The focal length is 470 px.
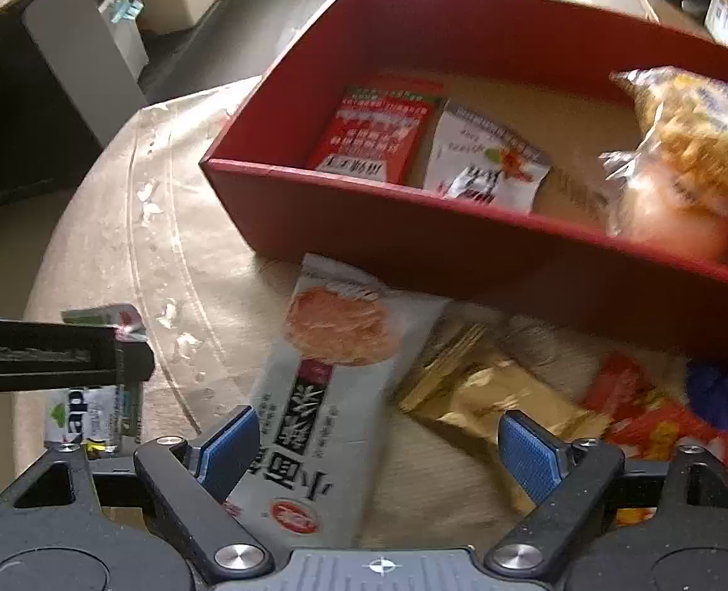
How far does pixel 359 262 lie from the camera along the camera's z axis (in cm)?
20.8

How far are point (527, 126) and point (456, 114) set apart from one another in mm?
54

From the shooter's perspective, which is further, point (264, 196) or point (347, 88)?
point (347, 88)

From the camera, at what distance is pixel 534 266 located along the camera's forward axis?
165mm

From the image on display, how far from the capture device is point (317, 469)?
174 millimetres

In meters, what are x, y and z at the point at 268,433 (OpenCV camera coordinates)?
(-0.038, 0.055, 0.180)

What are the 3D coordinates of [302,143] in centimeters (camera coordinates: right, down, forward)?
(-3.4, -8.2, 24.6)

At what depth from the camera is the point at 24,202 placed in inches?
24.37

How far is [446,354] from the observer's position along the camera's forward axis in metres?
0.199

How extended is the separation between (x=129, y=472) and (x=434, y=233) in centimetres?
12.8

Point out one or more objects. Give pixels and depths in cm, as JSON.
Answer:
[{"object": "long white packet", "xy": [320, 388], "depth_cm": 18.0}, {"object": "red box", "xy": [510, 255], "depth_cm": 16.5}, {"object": "gold packet", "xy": [484, 394], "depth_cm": 18.1}]

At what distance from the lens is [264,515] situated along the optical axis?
16.9 cm

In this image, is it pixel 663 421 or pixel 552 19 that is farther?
pixel 552 19

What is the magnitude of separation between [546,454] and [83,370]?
0.135 meters

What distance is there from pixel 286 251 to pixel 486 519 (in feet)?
0.490

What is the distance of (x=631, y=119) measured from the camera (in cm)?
25.2

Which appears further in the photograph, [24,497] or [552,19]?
[552,19]

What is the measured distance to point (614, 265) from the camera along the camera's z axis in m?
0.145
